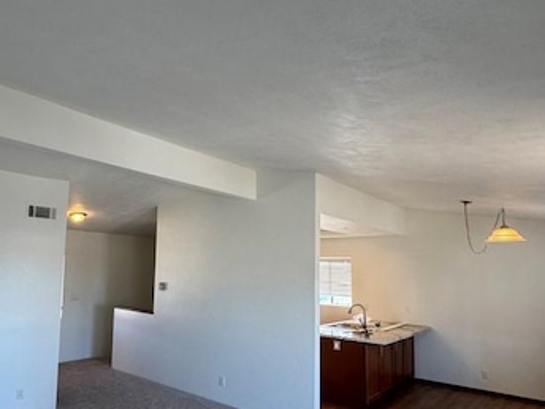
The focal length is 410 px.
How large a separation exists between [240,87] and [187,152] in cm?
170

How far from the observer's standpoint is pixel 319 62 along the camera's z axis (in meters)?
2.10

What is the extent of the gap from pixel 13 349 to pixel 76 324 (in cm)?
327

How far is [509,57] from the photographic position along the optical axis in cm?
192

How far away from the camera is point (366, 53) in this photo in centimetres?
198

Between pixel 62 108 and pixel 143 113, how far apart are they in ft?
1.97

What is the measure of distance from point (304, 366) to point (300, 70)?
3.24 m

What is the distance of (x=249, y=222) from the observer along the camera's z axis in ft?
16.7

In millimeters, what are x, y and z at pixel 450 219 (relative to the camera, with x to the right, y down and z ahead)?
(2584, 271, 6961)

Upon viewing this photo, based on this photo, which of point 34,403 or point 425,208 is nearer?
point 34,403

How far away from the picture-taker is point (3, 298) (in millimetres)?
3768

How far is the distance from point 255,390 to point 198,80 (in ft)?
12.0

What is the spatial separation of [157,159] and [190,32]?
1.94 meters

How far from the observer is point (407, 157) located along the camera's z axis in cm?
354

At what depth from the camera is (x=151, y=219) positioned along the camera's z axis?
683cm

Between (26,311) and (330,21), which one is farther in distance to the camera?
(26,311)

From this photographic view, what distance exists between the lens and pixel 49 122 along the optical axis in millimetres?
2743

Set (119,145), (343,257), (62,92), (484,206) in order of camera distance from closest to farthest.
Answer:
(62,92) → (119,145) → (484,206) → (343,257)

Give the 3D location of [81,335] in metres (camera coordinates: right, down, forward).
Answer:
(-3.55, 2.43, 6.92)

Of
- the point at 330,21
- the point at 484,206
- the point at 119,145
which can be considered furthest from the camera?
the point at 484,206

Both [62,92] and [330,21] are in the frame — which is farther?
[62,92]

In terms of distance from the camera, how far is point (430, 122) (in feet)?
8.88

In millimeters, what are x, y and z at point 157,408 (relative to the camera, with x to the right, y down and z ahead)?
(-1369, 2405, 4514)
